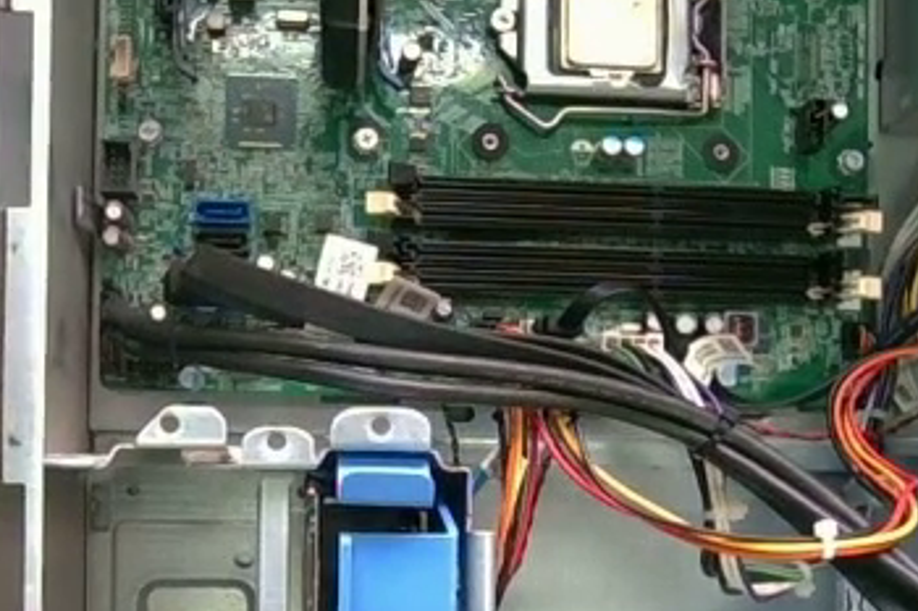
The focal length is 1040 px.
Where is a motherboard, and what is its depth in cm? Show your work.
Location: (447, 64)
Endpoints: (103, 104), (866, 104)
Size in pixels = 866 - 103 = 763 px
True size ≈ 24.3 cm
Distance = focal length * true size / size in pixels = 1040 * 24.3 / 763 = 33.1 cm
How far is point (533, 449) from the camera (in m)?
0.27
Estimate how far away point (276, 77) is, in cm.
31.9
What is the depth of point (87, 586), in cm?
32.5
